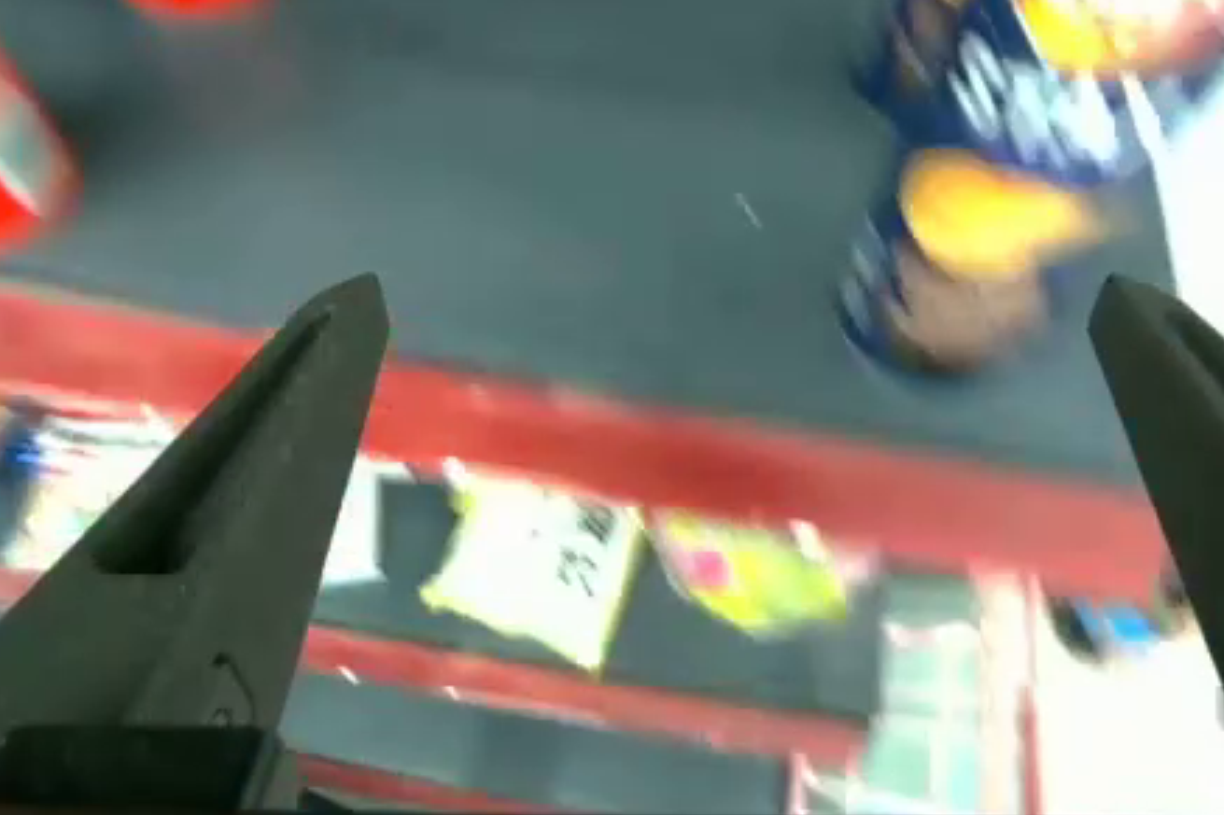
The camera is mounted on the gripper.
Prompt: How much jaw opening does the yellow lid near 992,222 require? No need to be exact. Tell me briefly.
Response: Edge to edge, the yellow lid near 992,222 spans 4 cm.

